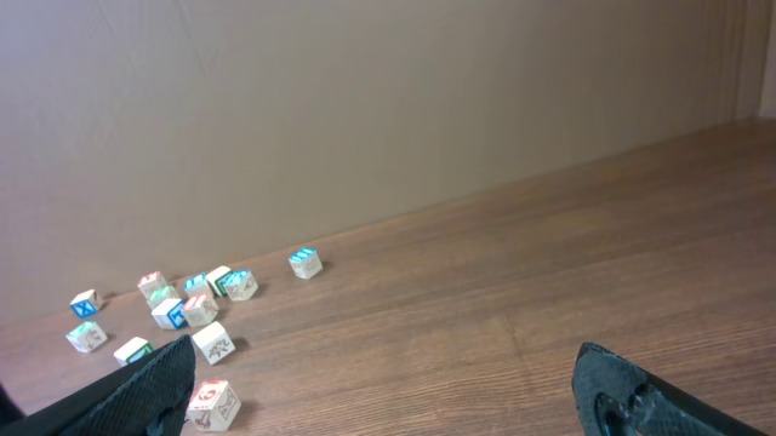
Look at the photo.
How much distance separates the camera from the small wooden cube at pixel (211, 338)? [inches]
About 16.9in
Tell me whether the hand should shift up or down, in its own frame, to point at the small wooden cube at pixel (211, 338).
Down
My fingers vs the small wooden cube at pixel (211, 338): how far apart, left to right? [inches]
7.5in left
